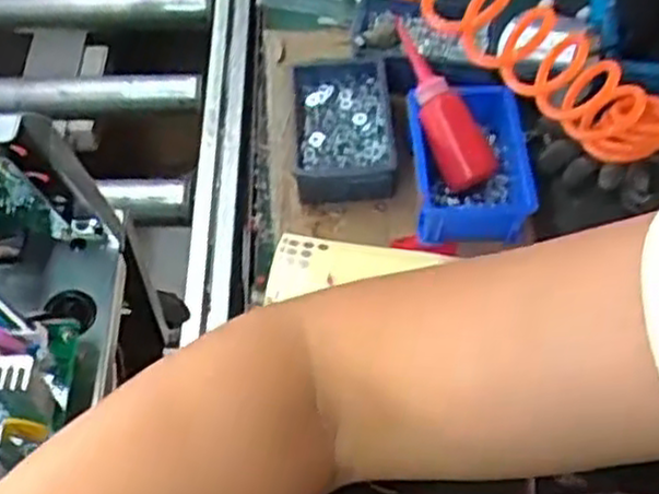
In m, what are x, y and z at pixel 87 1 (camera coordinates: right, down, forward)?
(-0.290, -0.295, 0.996)

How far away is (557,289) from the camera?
266 mm

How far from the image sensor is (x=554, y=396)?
10.41 inches

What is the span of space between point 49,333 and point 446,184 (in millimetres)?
449

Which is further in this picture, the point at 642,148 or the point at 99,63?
the point at 99,63

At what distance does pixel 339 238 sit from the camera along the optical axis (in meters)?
0.765

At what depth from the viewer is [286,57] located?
2.909 feet

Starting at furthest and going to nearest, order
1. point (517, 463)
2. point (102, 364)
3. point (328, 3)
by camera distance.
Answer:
point (328, 3)
point (102, 364)
point (517, 463)

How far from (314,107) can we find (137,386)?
1.912ft

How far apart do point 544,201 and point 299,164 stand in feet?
0.770

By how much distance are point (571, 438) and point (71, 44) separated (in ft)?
3.594

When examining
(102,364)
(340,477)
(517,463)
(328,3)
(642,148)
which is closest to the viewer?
(517,463)

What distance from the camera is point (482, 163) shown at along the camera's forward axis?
78.6cm

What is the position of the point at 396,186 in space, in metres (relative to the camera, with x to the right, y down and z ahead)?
(0.061, -0.056, 0.779)

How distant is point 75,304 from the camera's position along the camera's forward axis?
0.459m

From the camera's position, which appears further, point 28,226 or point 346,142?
point 346,142

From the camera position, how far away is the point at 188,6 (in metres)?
1.051

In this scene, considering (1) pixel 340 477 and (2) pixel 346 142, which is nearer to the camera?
(1) pixel 340 477

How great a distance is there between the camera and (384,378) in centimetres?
27.8

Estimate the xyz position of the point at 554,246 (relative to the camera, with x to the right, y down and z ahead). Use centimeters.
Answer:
(7.6, 0.0, 28.8)

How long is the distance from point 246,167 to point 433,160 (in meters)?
0.178

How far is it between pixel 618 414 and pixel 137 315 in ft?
1.311

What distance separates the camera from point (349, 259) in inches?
29.21
